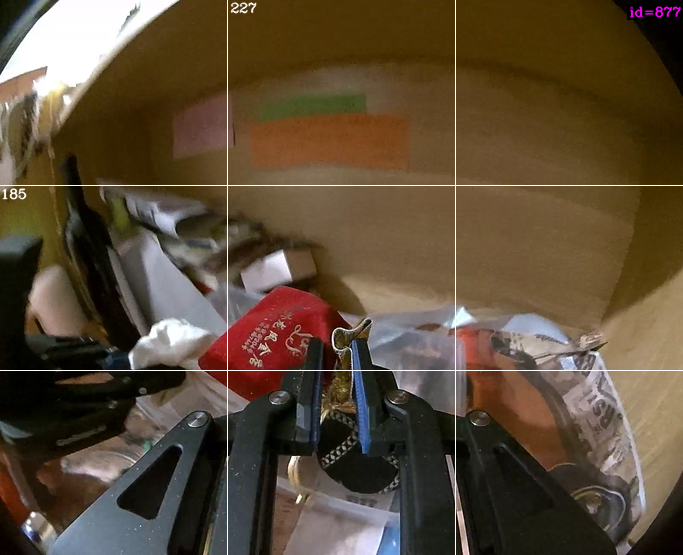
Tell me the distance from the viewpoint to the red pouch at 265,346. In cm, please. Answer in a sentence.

It's roughly 13.2 cm from the lens.

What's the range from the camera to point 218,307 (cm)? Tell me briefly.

Roughly 27.7 cm from the viewpoint.

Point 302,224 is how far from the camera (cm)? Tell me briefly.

Depth: 34.6 cm.

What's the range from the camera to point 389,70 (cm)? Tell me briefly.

Around 21.0 cm.

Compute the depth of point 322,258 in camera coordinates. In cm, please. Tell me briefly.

Approximately 35.9 cm.

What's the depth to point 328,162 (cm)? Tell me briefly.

Roughly 29.2 cm from the viewpoint.

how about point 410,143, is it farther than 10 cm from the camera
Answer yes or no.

Yes.

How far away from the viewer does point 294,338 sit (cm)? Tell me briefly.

Maybe 13.5 cm.

